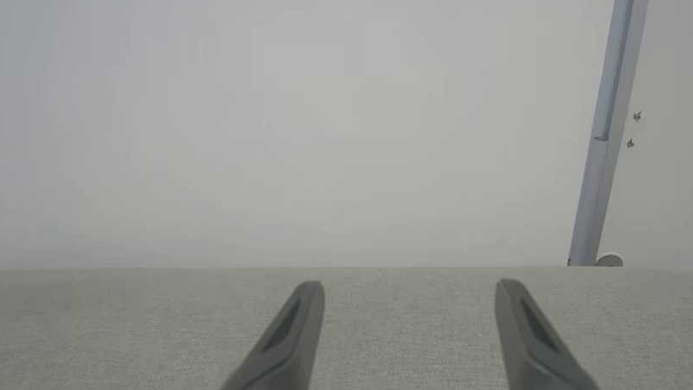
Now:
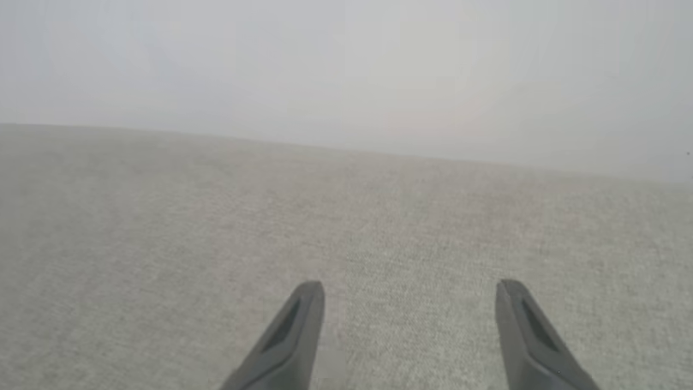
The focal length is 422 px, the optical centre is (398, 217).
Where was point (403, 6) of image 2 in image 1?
[256, 166]
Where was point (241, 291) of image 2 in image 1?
[158, 367]
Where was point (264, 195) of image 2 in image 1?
[165, 311]
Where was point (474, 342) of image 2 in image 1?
hidden
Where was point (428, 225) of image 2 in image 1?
[268, 315]
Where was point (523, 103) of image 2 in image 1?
[348, 220]
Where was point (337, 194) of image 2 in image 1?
[214, 304]
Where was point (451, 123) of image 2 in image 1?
[302, 238]
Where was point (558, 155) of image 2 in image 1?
[378, 252]
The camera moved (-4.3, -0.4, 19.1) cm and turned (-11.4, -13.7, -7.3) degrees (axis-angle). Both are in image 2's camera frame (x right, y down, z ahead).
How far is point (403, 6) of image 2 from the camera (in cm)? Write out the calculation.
Match in image 1: (256, 166)
Lens distortion: small
Without the rotation = (256, 166) rotated by (11.4, 13.7, 7.3) degrees = (371, 70)
Parallax in y = 70 - 6 = 64 px
Pixels from centre = 70 - 217 = -147 px
Depth = (focal length · move down - pixels from centre · move ahead) / parallax = (422 · (-0.4) - (-147) · 19.1) / 64 = (-168.8 - (-2807.7)) / 64 = 2638.9 / 64 = 41.2 cm
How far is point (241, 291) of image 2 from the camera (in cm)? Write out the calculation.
Match in image 1: (158, 367)
Lens distortion: small
Without the rotation = (158, 367) rotated by (11.4, 13.7, 7.3) degrees = (275, 247)
Parallax in y = 247 - 291 = -44 px
Pixels from centre = 247 - 217 = 30 px
Depth = (focal length · move down - pixels from centre · move ahead) / parallax = (422 · (-0.4) - 30 · 19.1) / (-44) = (-168.8 - 573) / (-44) = -741.8 / (-44) = 16.9 cm
